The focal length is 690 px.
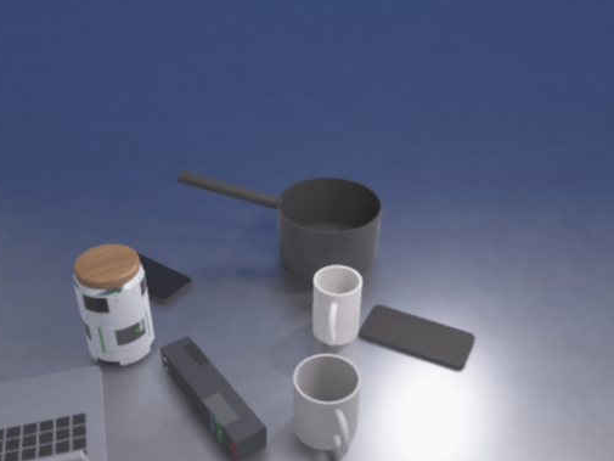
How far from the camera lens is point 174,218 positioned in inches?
49.05

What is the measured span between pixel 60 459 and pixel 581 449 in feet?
1.979

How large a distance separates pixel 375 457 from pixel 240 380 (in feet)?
0.696

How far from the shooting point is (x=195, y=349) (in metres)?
0.919

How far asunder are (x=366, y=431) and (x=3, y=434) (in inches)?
17.35

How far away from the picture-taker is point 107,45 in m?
1.969

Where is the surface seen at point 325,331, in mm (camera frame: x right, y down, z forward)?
(26, 143, 972)

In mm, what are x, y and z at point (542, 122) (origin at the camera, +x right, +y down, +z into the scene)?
(545, -250, 1598)

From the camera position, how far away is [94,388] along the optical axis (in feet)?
2.927

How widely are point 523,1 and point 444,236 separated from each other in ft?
4.935

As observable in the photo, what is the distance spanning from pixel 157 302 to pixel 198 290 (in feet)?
0.220

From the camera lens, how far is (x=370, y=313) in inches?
40.43

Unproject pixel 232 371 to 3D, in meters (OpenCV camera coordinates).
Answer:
(-0.101, 0.192, 0.936)

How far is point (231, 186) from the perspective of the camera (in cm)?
112.9

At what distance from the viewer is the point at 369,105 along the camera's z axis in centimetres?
166.2

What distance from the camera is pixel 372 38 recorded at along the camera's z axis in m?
2.054

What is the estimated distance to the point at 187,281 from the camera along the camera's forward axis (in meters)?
1.083

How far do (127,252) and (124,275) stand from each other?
0.048 metres
